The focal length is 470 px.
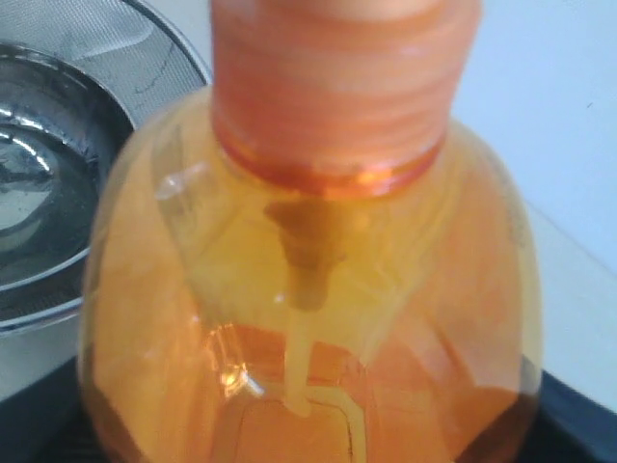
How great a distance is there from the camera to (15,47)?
0.260 m

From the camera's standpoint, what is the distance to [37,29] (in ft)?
0.882

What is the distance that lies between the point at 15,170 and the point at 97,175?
0.040m

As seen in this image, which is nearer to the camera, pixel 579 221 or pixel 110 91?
pixel 110 91

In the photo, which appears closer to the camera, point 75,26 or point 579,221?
point 75,26

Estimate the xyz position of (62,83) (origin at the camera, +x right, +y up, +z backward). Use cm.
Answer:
(-13.4, 6.8, -26.2)

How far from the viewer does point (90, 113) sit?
268 millimetres

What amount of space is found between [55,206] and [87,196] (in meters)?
0.016

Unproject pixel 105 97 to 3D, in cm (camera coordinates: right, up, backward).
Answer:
(-11.0, 6.1, -26.3)

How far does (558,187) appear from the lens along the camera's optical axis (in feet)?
1.375

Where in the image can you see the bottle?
(318, 289)

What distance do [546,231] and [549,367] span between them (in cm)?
13.3

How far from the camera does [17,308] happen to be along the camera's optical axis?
0.180 m

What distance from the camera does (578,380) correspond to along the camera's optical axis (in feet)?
1.180

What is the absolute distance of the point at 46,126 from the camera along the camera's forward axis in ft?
0.881

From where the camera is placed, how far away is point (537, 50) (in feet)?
1.194

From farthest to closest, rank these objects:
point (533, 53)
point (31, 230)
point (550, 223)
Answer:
point (550, 223)
point (533, 53)
point (31, 230)

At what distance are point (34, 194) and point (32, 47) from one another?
8.2cm
